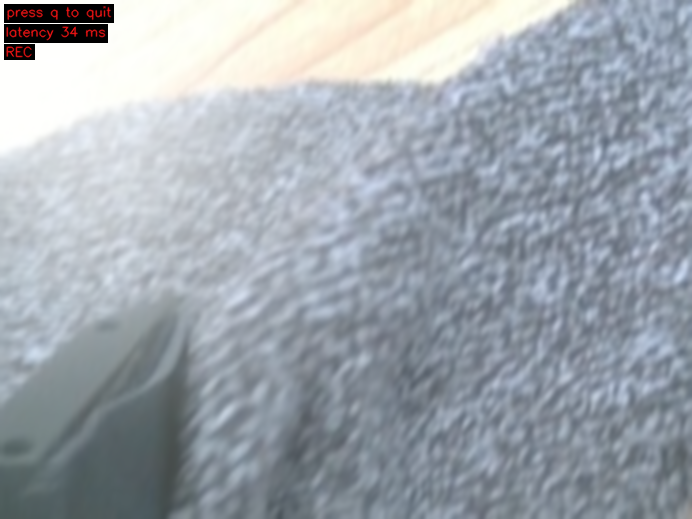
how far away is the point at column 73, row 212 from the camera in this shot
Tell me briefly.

Depth: 12.9cm.

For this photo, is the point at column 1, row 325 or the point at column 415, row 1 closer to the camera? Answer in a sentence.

The point at column 1, row 325 is closest.

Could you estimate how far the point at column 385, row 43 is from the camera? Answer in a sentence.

Its depth is about 17.7cm.

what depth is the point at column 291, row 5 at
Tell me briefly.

Looks like 18.1cm.

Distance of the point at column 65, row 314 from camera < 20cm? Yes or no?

Yes

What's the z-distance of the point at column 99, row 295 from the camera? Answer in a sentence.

I'd estimate 12.0cm.

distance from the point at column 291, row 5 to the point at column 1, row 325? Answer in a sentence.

My estimate is 9.9cm.

